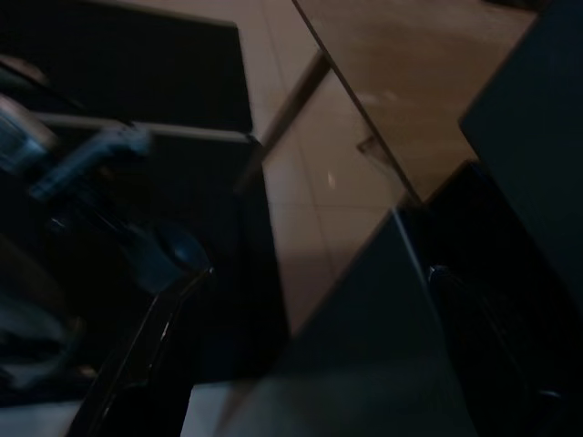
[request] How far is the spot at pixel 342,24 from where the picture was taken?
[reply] 21.1in
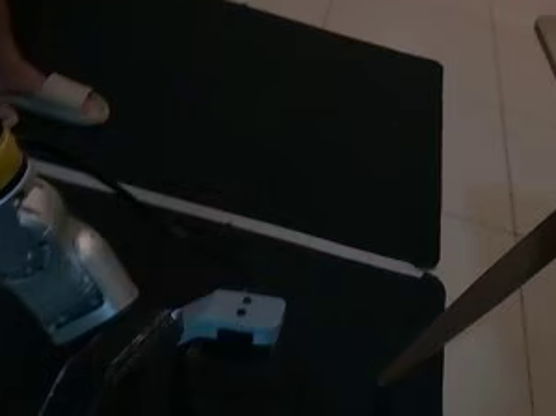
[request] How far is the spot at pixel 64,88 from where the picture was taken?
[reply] 54.2in
